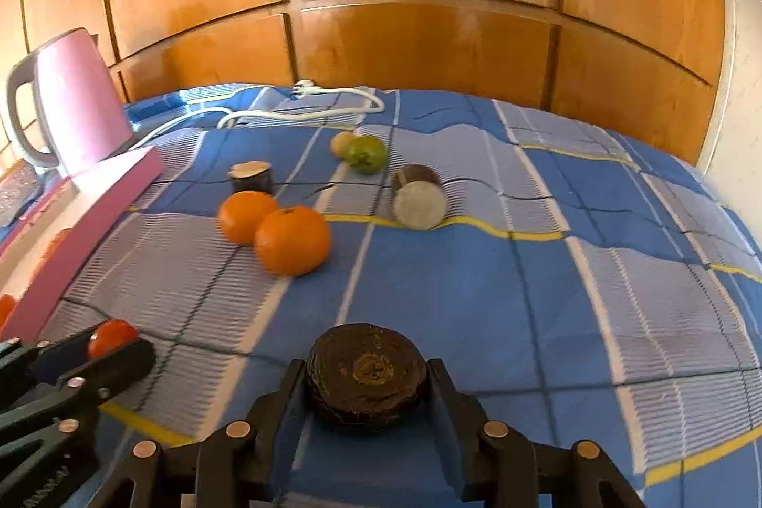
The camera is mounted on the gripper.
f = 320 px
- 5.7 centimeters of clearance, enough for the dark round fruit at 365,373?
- Yes.
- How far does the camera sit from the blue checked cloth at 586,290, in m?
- 0.15 meters.
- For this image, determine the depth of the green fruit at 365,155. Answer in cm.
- 23 centimeters.
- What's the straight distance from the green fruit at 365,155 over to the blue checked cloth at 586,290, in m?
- 0.18 meters.
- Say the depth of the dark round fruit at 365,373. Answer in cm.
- 10 centimeters.
